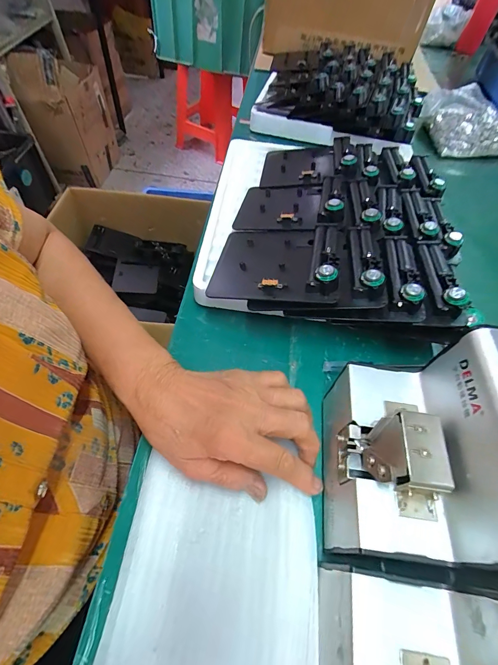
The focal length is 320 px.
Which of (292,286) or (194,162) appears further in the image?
(194,162)

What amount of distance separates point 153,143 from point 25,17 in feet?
2.47

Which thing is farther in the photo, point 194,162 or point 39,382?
point 194,162

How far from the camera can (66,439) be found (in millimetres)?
266

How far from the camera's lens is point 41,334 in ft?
0.78

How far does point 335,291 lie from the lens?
0.32 metres

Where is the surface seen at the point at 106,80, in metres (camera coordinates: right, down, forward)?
(-0.727, -1.280, 1.653)

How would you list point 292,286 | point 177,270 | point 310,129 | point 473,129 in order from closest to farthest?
1. point 292,286
2. point 310,129
3. point 473,129
4. point 177,270

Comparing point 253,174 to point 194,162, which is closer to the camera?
point 253,174

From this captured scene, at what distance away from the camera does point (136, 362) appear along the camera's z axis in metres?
0.28

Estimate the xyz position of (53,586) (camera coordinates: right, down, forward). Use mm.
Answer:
(-142, 184, 236)

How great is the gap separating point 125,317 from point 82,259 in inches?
4.00

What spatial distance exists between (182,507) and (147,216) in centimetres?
85.2

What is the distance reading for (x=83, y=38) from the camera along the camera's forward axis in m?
1.58

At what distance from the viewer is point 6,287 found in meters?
0.22

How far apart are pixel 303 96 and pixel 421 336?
49.2 centimetres

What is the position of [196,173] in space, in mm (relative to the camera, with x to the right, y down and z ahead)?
(-296, -886, 1815)

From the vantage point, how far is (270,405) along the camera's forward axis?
0.26 m

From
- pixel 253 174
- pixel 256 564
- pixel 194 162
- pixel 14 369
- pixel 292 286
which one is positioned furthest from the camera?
pixel 194 162

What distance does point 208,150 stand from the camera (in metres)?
1.89

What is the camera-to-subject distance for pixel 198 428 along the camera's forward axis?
24.3 centimetres

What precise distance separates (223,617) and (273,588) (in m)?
0.04

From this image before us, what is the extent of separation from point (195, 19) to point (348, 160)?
4.359 ft
